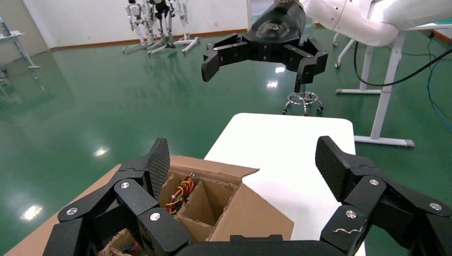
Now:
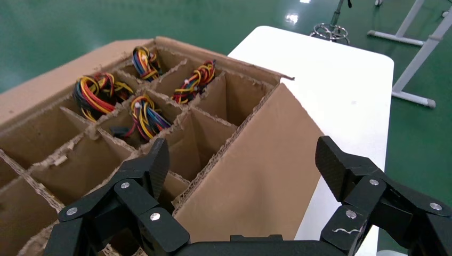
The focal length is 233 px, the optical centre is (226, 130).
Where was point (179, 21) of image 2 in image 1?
[171, 113]
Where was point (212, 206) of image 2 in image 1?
out of view
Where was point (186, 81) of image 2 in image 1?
[173, 196]
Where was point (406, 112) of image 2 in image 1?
[389, 156]
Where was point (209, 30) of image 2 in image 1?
[197, 116]
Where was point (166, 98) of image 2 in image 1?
hidden
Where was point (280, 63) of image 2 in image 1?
[257, 145]
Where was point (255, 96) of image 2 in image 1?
[227, 194]
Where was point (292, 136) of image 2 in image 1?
[256, 224]
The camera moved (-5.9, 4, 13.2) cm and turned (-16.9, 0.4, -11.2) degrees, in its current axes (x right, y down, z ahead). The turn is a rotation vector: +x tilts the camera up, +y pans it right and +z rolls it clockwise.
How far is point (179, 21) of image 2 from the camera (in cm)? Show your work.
In image 1: (171, 113)
Lens distortion: small
Without the rotation = (171, 113) rotated by (16.9, -0.4, 11.2) degrees = (177, 29)
Disparity in y = 29 − 21 = 8 px, too small to triangulate
Depth ≈ 263.0 cm
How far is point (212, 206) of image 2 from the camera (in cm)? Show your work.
In image 1: out of view, so can't triangulate
Depth ≈ 22.7 cm
